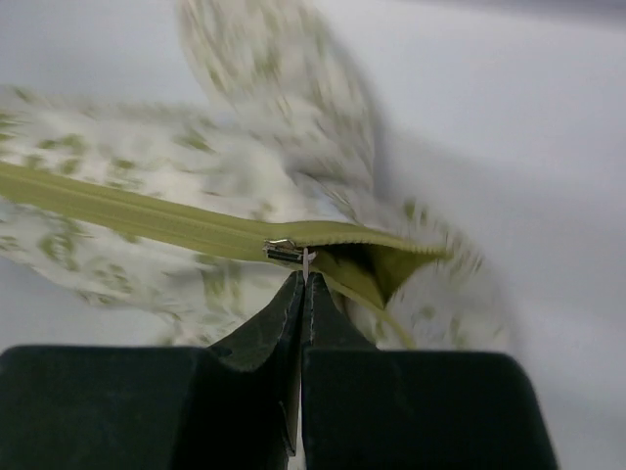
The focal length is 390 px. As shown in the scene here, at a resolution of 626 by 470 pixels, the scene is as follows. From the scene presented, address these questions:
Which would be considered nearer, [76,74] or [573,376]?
[573,376]

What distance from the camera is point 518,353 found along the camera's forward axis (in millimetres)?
319

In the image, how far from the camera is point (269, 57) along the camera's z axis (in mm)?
331

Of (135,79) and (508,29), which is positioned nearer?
(508,29)

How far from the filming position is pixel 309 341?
8.2cm

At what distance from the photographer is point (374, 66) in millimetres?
347

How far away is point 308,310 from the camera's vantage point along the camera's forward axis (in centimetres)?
10.2

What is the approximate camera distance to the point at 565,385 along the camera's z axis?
0.319 metres

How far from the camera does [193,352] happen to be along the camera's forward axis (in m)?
0.034

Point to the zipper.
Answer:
(137, 215)

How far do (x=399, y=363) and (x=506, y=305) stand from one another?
0.328 meters

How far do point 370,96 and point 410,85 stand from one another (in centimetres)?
3.6

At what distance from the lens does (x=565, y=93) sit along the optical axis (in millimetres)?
340

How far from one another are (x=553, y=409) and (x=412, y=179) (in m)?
0.225

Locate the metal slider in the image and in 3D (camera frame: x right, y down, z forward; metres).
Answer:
(284, 252), at (-0.015, 0.008, 0.154)

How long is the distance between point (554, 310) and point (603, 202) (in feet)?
0.340

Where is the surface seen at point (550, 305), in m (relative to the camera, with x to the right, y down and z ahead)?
(0.195, 0.061, 0.324)

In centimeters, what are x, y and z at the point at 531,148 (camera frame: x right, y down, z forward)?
(18.7, -7.5, 33.8)
